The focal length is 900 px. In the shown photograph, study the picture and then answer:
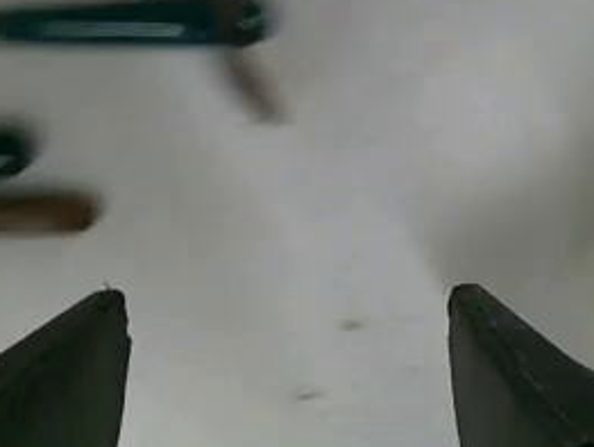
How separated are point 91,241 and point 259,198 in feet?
0.17

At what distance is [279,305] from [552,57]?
0.373 ft

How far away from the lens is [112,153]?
27.2 centimetres

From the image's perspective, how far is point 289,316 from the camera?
282mm

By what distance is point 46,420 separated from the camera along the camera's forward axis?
0.11 m

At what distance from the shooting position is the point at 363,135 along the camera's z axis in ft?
0.90

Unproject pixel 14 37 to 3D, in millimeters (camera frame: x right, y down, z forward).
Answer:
(-83, -55, 264)

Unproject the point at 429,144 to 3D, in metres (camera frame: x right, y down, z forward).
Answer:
(0.041, -0.025, 0.276)

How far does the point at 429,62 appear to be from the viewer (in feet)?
0.89

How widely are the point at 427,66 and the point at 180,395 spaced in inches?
5.03

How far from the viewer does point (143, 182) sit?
0.27m

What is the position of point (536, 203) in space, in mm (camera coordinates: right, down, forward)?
(75, -7, 280)

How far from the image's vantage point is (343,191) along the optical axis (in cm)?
27.7

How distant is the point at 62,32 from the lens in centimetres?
26.1

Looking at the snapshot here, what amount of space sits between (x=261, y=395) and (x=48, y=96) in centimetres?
11.3

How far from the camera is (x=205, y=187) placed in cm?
27.5

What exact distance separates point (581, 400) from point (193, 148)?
0.639 ft
